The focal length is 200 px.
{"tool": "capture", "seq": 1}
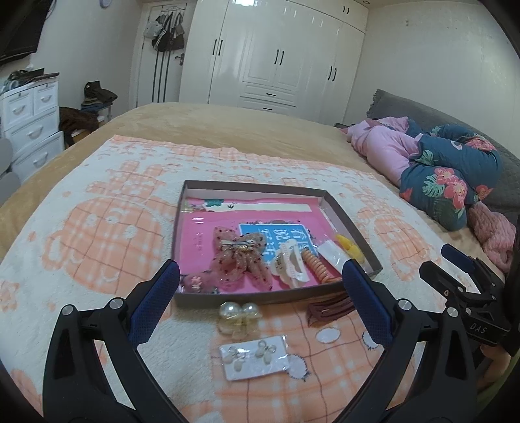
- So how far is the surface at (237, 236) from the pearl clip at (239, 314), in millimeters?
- Roughly 116 mm
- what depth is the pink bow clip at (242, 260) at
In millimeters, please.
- Roughly 245 mm
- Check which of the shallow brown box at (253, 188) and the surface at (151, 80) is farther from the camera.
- The surface at (151, 80)
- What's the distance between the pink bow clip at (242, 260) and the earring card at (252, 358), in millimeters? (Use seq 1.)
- Roughly 121 mm
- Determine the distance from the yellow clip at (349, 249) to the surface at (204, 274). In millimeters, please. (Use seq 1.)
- Roughly 230 mm
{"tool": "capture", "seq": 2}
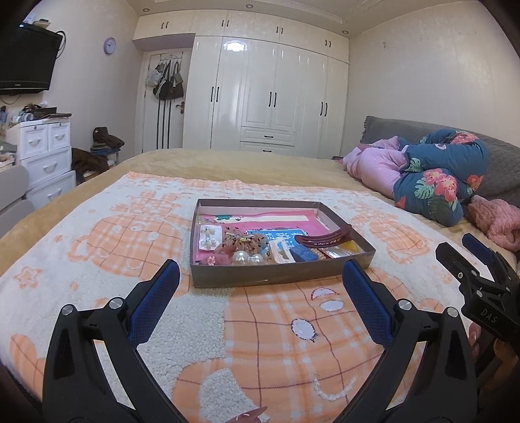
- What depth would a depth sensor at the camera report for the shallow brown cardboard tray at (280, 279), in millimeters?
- Roughly 263 mm
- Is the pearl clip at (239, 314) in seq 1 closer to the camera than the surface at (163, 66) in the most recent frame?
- Yes
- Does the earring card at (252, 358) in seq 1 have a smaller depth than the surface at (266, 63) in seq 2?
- Yes
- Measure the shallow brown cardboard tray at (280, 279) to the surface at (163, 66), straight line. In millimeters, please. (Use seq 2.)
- Roughly 3596 mm
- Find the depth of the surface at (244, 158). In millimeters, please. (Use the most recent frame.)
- Roughly 1339 mm
